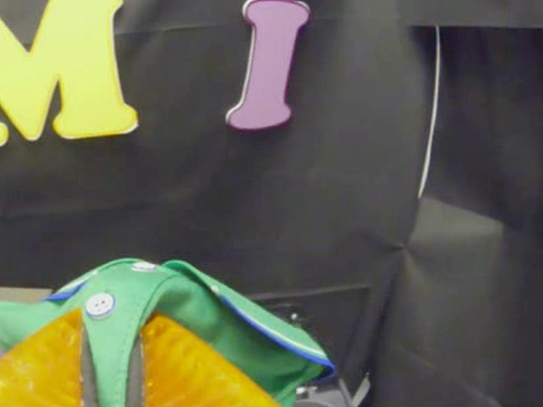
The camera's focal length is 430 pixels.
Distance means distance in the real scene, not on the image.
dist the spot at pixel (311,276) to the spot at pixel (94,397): 92.6 cm
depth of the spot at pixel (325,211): 92.7 cm
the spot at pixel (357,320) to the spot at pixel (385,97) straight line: 59.5 cm
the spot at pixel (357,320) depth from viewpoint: 102.6 cm
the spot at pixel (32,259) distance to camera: 78.2 cm
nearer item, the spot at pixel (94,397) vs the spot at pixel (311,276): the spot at pixel (94,397)
